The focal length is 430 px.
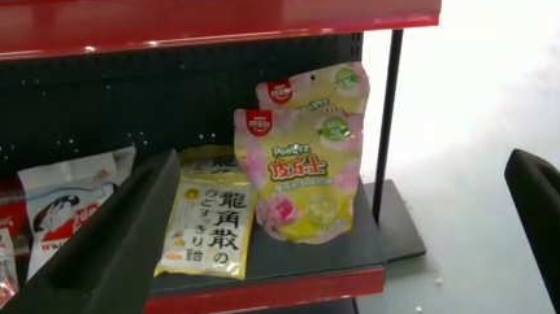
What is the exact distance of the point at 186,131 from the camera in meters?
0.789

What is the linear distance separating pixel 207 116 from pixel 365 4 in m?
0.497

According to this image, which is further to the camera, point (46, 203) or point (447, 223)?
point (447, 223)

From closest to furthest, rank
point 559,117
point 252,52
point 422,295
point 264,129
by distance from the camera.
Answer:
point 264,129 < point 252,52 < point 422,295 < point 559,117

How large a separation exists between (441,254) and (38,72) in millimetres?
1023

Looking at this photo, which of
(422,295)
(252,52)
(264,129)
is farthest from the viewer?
(422,295)

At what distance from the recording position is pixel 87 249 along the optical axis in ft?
0.292

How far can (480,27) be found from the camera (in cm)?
190.5

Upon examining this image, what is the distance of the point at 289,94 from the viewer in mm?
611

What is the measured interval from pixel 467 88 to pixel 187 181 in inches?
51.84

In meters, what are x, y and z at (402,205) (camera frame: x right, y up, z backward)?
(0.366, -0.146, -1.244)

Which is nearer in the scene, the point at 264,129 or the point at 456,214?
the point at 264,129

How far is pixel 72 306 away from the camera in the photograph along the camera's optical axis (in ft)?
0.246

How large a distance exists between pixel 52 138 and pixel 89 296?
784mm

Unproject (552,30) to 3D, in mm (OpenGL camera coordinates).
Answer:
(1238, 574, -1880)

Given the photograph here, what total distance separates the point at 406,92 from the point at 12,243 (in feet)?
4.530

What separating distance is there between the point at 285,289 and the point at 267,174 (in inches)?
6.80

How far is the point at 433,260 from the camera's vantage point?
3.740 ft

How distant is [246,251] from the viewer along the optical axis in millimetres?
624

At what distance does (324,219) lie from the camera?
61.1 cm

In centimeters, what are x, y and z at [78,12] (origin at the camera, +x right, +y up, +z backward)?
(-13.4, 9.7, -30.1)

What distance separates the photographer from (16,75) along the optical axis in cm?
68.7

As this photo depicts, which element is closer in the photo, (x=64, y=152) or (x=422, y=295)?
(x=64, y=152)
